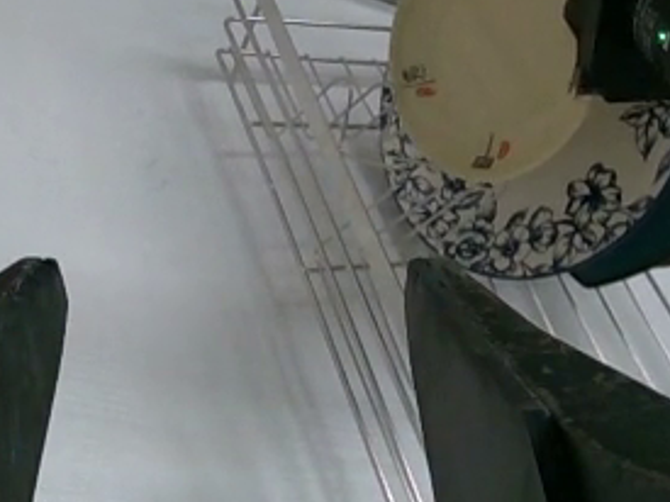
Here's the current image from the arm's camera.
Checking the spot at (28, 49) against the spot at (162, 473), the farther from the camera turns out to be the spot at (28, 49).
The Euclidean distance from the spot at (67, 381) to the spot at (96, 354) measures 21 millimetres.
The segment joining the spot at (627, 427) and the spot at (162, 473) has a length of 396 millimetres.
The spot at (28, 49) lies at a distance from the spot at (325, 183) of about 204 millimetres.
